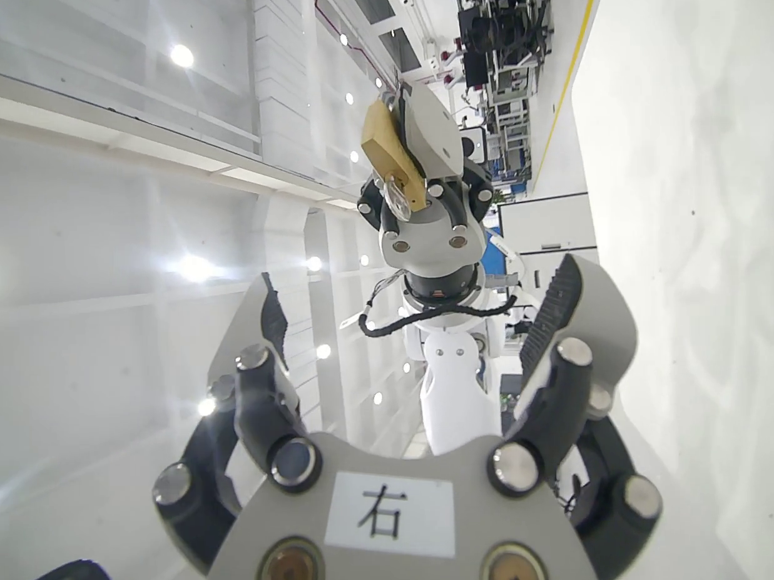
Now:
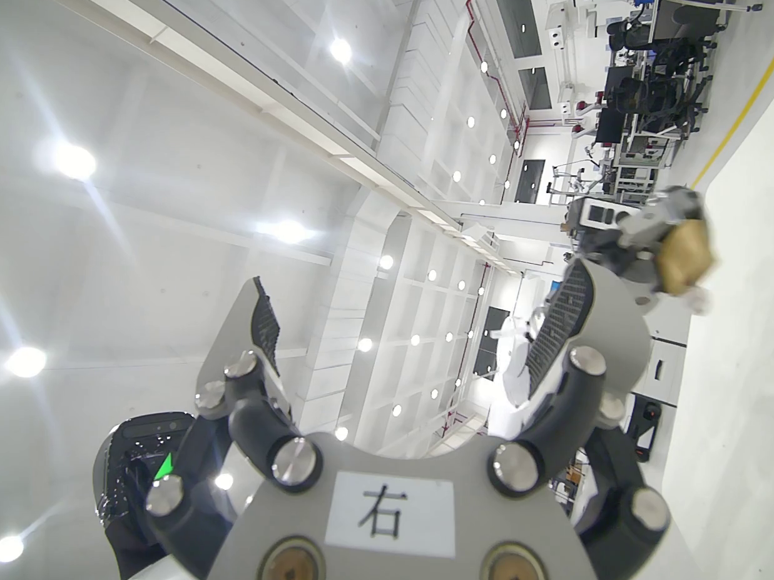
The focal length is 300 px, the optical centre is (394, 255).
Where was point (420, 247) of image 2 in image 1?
[343, 237]
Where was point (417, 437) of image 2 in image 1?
[405, 412]
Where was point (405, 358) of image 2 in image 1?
[367, 347]
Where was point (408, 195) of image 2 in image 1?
[312, 189]
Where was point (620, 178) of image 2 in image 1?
[499, 116]
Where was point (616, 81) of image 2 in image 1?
[467, 23]
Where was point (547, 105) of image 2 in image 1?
[416, 64]
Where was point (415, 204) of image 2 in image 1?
[322, 197]
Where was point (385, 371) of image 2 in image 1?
[353, 367]
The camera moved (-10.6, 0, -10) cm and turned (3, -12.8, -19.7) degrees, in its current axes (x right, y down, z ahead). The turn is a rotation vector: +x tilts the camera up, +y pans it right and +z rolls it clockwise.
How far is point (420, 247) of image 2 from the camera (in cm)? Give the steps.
In image 1: (343, 237)
Lens distortion: small
Corrected for the turn = (343, 237) rotated by (-3, 12.8, 19.7) degrees = (416, 248)
Disparity in x = 416 − 420 = -4 px, too small to triangulate
Estimated depth ≈ 571.8 cm
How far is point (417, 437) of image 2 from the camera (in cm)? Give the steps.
In image 1: (405, 412)
Lens distortion: small
Corrected for the turn = (405, 412) rotated by (-3, 12.8, 19.7) degrees = (414, 440)
Disparity in x = 414 − 417 = -3 px, too small to triangulate
Estimated depth ≈ 659.5 cm
